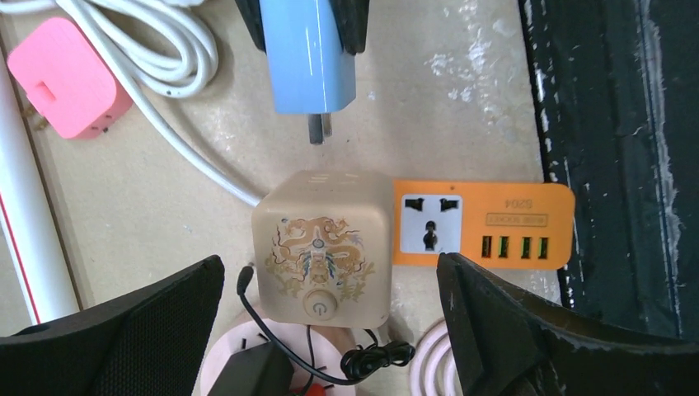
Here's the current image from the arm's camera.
- To get to the pink adapter in this view, which way must the orange power strip slide, left or right?
= left
- If the gripper moves 210 millimetres forward, will its fingertips overshoot the pink adapter? True or false?
= true
